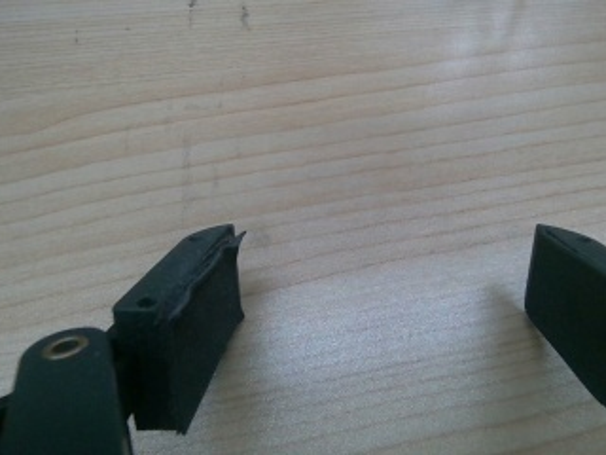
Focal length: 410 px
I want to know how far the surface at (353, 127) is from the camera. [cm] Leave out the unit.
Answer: 13.6
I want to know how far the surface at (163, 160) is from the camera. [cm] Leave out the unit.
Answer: 13.4
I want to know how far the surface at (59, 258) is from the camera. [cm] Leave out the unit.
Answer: 12.0
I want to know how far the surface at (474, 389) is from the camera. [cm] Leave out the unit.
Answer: 9.7
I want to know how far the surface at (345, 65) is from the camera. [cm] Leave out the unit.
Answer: 15.0
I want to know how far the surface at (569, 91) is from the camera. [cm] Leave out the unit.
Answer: 13.8
